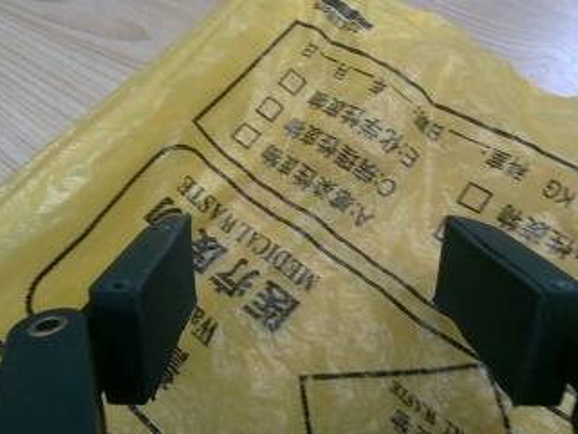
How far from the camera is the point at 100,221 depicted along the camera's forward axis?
5.14 inches

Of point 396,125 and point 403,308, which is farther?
point 396,125

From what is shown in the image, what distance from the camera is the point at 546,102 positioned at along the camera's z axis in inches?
5.60

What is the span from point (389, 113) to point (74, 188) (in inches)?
4.52

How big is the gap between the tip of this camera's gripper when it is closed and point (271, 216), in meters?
0.021

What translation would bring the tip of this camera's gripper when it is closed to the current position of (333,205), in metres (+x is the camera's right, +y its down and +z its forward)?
(0.007, -0.010, 0.016)

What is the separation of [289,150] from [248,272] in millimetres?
46

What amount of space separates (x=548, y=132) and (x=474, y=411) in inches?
3.80

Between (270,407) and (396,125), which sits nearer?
(270,407)

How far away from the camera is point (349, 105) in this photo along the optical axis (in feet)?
0.477

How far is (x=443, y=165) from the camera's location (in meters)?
0.133

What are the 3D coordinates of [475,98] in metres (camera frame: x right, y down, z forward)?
(0.069, -0.044, 0.144)

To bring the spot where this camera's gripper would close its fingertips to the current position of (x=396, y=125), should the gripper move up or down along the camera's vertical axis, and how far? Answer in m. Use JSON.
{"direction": "up", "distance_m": 0.039}

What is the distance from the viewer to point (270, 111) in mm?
146

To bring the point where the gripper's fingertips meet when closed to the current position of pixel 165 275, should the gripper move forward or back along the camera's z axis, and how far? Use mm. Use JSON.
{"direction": "back", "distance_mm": 36}

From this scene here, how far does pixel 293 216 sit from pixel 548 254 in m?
0.078

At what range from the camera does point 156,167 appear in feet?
0.451

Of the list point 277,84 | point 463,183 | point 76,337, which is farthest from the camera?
point 277,84

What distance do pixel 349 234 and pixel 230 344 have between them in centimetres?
4.9

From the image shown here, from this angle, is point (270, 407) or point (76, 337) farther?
point (270, 407)

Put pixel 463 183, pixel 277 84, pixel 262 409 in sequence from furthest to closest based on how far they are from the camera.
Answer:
pixel 277 84 > pixel 463 183 > pixel 262 409

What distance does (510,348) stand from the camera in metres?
0.068

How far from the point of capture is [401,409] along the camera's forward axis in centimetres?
10.4

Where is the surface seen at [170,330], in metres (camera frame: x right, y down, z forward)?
(-0.024, 0.023, 0.079)

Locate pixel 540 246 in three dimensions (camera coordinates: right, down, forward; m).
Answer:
(0.076, 0.009, 0.119)

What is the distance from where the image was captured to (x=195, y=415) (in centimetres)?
10.5

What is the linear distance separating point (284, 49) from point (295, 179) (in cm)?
6.1
